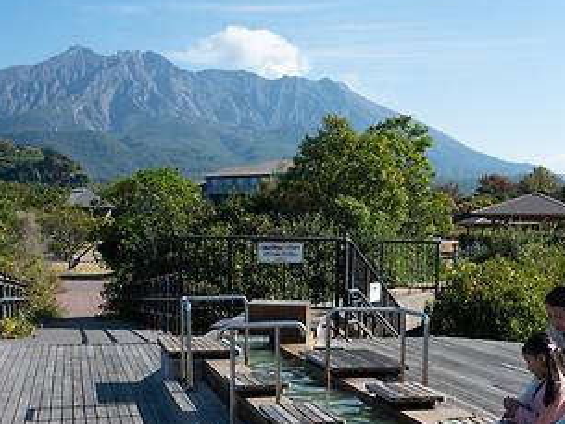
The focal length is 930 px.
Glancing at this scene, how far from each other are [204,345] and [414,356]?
10.6 ft

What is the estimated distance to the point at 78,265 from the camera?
62.9 metres

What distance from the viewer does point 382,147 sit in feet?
119

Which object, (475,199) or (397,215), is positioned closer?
(397,215)

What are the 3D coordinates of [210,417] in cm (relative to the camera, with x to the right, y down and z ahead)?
(-57, 163, 733)

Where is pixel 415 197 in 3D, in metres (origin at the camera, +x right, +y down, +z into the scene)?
(5.60, -0.61, 38.96)

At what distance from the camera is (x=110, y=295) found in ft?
76.9

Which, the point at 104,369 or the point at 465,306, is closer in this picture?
the point at 104,369

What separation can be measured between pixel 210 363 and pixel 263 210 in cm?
2767

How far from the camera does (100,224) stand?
5045 cm

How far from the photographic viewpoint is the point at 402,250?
21453 millimetres

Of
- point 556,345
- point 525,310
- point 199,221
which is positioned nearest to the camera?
point 556,345

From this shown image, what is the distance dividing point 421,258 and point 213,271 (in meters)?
5.79

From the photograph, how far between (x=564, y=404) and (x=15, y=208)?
176 ft

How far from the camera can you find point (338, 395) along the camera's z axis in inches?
326

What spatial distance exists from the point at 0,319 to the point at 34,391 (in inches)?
298

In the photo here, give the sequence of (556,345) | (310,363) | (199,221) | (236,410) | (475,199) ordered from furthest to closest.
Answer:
(475,199) → (199,221) → (310,363) → (236,410) → (556,345)

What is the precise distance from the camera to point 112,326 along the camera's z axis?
64.2 ft

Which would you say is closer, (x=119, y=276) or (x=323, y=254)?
(x=323, y=254)

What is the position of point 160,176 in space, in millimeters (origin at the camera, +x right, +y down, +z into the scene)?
(-8752, -2490, 67718)

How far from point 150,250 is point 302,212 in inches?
549

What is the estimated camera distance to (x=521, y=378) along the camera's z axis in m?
9.65

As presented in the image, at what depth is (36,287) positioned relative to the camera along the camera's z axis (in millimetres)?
23890
